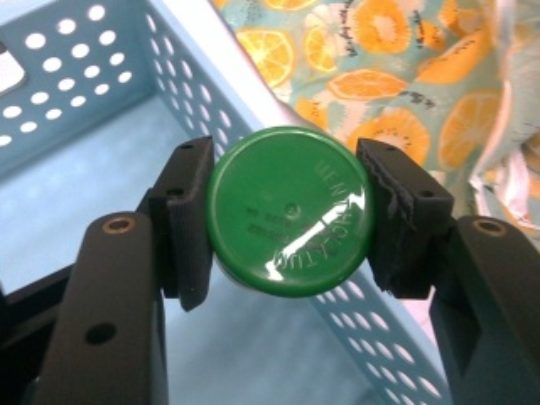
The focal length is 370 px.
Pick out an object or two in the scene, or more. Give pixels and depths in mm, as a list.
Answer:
- light blue perforated basket [95,76]: 197 mm
- green-capped bottle [287,210]: 79 mm

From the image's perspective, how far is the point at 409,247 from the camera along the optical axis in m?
0.076

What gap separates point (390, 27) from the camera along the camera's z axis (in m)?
0.265

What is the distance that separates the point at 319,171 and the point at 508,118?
147 millimetres

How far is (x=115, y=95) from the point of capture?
217 mm

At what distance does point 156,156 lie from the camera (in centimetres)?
22.2

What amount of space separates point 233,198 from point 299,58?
19.7cm

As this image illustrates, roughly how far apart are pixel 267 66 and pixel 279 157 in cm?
18.1

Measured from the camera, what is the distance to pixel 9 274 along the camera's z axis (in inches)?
7.59

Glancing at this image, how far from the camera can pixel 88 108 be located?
0.211 metres

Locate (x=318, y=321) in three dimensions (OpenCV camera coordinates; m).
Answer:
(0.027, 0.067, 0.207)

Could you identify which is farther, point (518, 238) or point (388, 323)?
point (388, 323)

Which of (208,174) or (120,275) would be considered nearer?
(120,275)

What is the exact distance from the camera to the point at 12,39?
154mm

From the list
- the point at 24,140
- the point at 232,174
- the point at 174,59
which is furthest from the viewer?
the point at 24,140

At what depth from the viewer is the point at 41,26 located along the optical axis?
15.8 centimetres

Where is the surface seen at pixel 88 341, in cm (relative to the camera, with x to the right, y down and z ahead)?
(-2.5, 1.9, 4.9)
